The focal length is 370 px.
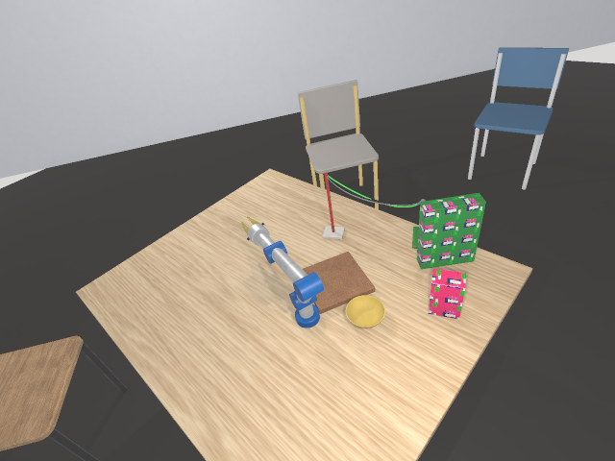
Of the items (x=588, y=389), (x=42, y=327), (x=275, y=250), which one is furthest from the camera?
(x=42, y=327)

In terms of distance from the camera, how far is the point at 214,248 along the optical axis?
1680 millimetres

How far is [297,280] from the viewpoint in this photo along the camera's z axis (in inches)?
42.95

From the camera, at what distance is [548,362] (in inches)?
66.48

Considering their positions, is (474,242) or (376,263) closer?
(474,242)

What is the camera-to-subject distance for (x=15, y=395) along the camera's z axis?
1437 millimetres

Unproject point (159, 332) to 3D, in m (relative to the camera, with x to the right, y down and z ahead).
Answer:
(-0.550, 0.379, 1.351)

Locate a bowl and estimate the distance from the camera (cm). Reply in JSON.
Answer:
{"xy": [365, 311], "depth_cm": 128.4}

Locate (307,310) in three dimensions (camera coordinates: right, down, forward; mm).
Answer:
(-2, 272, 1236)

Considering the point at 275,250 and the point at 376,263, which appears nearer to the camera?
the point at 275,250

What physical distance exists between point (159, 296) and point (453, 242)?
3.841 ft

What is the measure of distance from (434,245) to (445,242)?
1.50 inches

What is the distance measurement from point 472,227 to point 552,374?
0.920 metres

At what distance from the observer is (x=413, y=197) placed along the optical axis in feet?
9.179

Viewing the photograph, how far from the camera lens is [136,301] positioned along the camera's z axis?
1494 millimetres

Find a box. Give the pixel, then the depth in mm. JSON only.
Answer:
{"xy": [339, 281], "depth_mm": 1382}

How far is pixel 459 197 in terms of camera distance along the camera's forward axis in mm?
1250

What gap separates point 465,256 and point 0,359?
1.993 metres

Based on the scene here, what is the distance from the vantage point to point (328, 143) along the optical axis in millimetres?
2687
